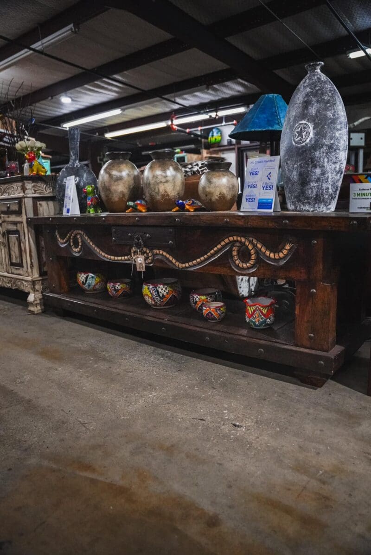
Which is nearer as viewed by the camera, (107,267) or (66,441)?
(66,441)

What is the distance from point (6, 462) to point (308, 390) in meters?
1.12

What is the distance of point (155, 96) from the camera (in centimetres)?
690

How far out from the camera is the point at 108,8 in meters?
3.91

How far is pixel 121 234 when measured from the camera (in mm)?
2129

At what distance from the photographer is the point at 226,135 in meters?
9.00

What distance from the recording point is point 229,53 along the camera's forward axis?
5.04m

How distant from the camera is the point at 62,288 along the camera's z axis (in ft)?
8.91

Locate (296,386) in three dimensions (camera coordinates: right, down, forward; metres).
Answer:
(0.46, 0.45, 1.63)

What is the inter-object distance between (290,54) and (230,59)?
1.01 metres

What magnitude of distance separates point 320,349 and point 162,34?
15.5ft

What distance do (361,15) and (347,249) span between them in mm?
4041

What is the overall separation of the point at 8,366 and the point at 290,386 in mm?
1335

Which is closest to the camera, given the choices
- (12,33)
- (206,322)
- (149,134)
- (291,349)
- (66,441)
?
(66,441)

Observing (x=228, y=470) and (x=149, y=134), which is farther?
(x=149, y=134)

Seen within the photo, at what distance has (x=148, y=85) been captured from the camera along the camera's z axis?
6.96m

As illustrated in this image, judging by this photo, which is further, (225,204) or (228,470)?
(225,204)

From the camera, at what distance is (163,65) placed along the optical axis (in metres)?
5.93

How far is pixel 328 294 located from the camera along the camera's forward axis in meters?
1.51

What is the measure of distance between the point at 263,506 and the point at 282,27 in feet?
16.9

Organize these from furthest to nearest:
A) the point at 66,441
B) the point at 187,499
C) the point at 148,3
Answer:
the point at 148,3, the point at 66,441, the point at 187,499

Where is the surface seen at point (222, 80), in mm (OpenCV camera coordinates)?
(587, -3105, 6238)

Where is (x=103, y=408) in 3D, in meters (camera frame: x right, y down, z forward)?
(-0.31, 0.50, 1.51)
